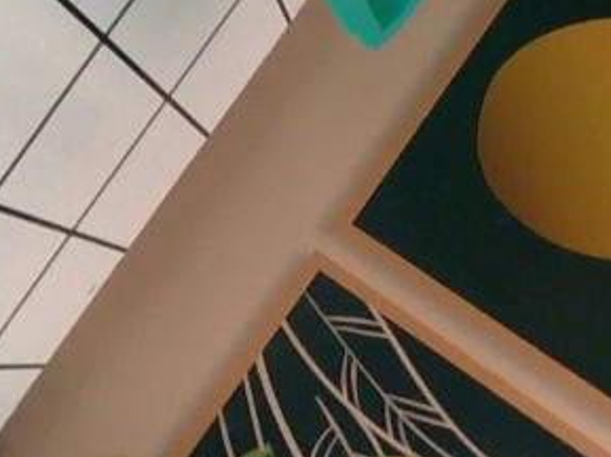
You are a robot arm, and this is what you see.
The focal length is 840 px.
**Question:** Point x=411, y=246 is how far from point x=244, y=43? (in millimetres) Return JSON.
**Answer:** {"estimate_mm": 194}

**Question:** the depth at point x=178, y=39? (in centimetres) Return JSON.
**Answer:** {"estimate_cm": 47.0}

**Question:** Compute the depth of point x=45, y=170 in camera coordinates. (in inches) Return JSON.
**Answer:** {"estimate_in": 17.0}

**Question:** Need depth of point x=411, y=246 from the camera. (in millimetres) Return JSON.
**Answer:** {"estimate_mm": 624}

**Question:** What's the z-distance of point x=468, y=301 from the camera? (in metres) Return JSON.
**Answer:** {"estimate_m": 0.612}

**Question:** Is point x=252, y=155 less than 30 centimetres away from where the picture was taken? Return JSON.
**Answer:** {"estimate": false}

